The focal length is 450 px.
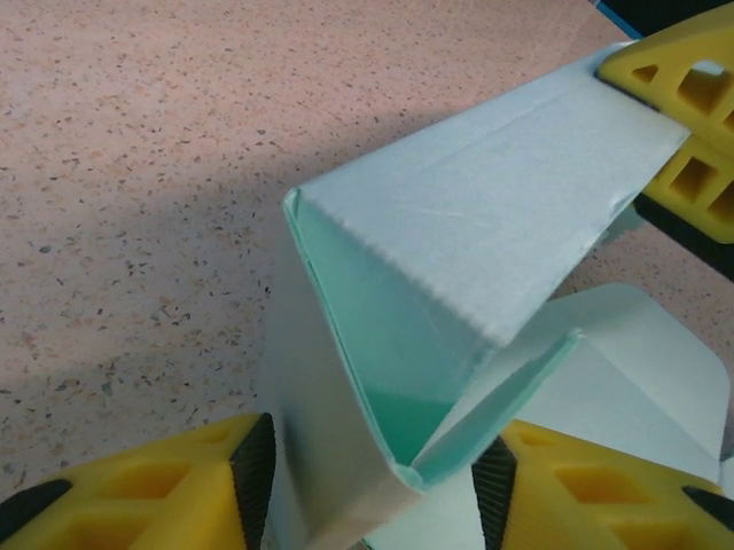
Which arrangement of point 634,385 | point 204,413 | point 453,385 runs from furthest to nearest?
point 634,385, point 204,413, point 453,385

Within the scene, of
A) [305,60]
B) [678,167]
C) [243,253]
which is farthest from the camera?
[305,60]

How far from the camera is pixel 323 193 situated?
0.217 feet

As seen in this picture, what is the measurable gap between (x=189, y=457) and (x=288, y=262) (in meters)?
0.035

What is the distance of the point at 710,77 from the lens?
11.6cm

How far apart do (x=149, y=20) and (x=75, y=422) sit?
0.221m

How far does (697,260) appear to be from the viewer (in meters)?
0.288

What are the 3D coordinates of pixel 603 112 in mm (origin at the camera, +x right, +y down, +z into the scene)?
(58, -39, 107)

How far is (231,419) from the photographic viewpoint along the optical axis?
85 mm

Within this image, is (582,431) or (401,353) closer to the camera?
(401,353)

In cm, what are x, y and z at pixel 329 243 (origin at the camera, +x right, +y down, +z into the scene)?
(-0.5, -0.4, 6.5)

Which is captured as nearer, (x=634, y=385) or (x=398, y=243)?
(x=398, y=243)

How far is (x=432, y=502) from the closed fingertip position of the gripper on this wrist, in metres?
0.071

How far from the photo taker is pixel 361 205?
0.066m

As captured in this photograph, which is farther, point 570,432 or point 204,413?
point 570,432

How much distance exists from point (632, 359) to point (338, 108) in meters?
0.203

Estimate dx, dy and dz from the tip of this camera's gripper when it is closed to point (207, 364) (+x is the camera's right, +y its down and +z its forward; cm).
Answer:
(-5.5, -0.4, 5.6)

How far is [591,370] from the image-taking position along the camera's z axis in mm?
203

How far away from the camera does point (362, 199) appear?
67 millimetres

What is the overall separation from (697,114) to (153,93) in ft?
0.715

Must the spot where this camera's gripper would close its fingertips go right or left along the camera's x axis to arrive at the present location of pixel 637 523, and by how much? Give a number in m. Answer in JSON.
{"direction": "right", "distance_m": 0.033}

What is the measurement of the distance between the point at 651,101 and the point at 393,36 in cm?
25.5

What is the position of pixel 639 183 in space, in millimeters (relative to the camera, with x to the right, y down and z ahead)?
(54, -18, 87)

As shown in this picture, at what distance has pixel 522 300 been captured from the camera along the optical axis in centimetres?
5.9

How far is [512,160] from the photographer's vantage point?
0.270 feet

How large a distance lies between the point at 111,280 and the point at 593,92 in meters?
0.161

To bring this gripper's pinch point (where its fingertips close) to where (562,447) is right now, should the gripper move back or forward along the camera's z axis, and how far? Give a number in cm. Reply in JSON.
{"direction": "back", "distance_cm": 1.9}
